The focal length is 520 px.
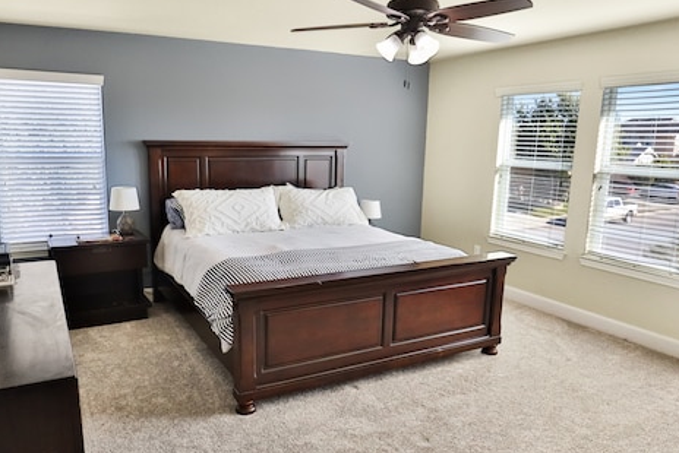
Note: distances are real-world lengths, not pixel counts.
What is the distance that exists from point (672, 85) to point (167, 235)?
3.88 metres

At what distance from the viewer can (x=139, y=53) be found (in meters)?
4.29

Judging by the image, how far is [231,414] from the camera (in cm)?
277

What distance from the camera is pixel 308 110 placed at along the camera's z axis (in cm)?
515

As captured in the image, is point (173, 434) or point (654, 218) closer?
point (173, 434)

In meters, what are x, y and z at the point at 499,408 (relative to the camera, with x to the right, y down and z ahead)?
(0.89, 1.02, 2.97)

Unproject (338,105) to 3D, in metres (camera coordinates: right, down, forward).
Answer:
(-0.02, -1.21, 5.31)

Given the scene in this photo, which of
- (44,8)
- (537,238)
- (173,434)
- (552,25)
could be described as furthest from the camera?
(537,238)

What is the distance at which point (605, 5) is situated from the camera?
346 cm

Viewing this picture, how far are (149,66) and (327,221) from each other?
78.5 inches

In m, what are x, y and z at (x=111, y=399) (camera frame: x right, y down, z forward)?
(-1.29, 0.98, 2.84)

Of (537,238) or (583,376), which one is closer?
(583,376)

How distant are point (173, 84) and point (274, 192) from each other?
127 centimetres

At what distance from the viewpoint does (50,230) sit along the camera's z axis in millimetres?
4129

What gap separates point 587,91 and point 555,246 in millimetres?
1292

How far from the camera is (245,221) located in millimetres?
4256

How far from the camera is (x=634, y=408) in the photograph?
3.03m

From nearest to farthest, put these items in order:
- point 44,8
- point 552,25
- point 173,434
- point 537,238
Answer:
point 173,434 < point 44,8 < point 552,25 < point 537,238

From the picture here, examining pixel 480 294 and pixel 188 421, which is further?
pixel 480 294

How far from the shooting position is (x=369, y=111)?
18.0ft

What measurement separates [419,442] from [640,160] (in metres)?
2.78

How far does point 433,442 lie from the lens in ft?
8.51

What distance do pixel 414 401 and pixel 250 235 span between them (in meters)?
1.83
